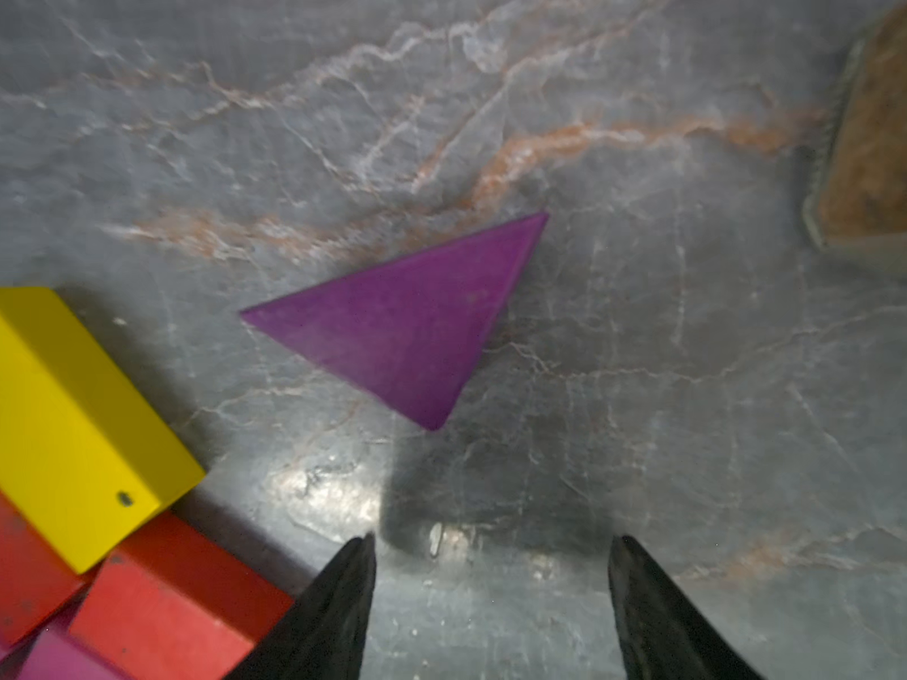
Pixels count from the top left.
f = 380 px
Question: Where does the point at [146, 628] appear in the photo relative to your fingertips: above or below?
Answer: below

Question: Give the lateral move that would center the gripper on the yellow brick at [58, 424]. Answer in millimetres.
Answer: left 102 millimetres

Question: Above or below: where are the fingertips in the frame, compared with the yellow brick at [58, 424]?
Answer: below

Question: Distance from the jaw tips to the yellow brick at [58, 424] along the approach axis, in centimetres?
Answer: 0.7 centimetres

